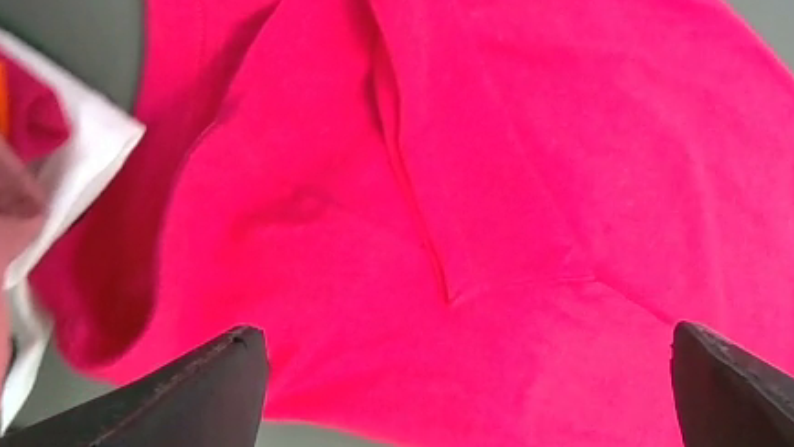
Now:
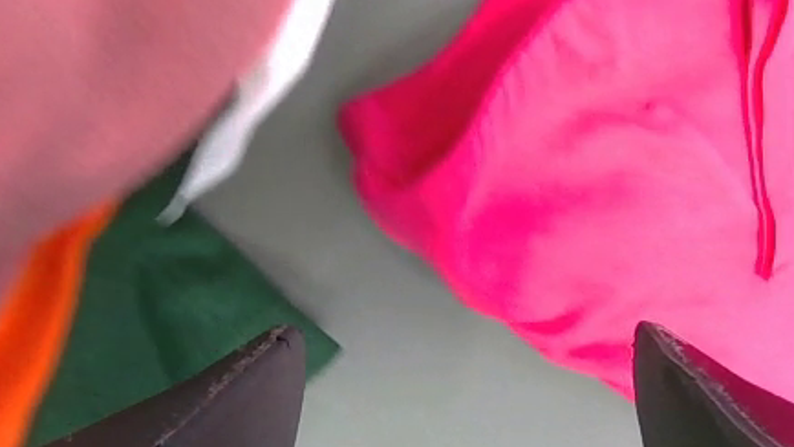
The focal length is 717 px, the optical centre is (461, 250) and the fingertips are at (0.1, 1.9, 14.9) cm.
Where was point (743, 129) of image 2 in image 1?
[398, 189]
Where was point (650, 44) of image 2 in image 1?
[281, 153]
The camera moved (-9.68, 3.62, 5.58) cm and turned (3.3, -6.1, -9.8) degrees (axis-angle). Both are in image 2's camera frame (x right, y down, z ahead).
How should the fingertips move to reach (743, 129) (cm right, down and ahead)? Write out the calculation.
Match in image 1: (398, 189)
Lens distortion: small
Corrected for the turn = (398, 189) rotated by (-3.3, 6.1, 9.8) degrees = (482, 227)
Shift in x = 482 - 743 = -261 px
Pixels from centre = 482 - 461 = 21 px
Depth = (focal length * move right - pixels from centre * move ahead) / shift = (717 * (-9.68) - 21 * 5.58) / (-261) = (-6940.56 - 117.18) / (-261) = -7057.74 / (-261) = 27.0 cm
Right of the camera = (x - centre x) * depth / focal length = (743 - 461) * 27.0 / 717 = 10.6 cm
Down from the camera = (y - centre y) * depth / focal length = (129 - 250) * 27.0 / 717 = -4.6 cm
Offset = (right, down, depth) - fingertips = (10.6, -4.6, 27.0) - (0.1, 1.9, 14.9) = (10.5, -6.5, 12.1) cm
Between the fingers? no
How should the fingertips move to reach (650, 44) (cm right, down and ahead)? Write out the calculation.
Match in image 1: (281, 153)
Lens distortion: small
Corrected for the turn = (281, 153) rotated by (-3.3, 6.1, 9.8) degrees = (376, 174)
Shift in x = 376 - 650 = -274 px
Pixels from centre = 376 - 461 = -85 px
Depth = (focal length * move right - pixels from centre * move ahead) / shift = (717 * (-9.68) - (-85) * 5.58) / (-274) = (-6940.56 - (-474.3)) / (-274) = -6466.26 / (-274) = 23.6 cm
Right of the camera = (x - centre x) * depth / focal length = (650 - 461) * 23.6 / 717 = 6.2 cm
Down from the camera = (y - centre y) * depth / focal length = (44 - 250) * 23.6 / 717 = -6.8 cm
Offset = (right, down, depth) - fingertips = (6.2, -6.8, 23.6) - (0.1, 1.9, 14.9) = (6.1, -8.7, 8.7) cm
Between the fingers? no
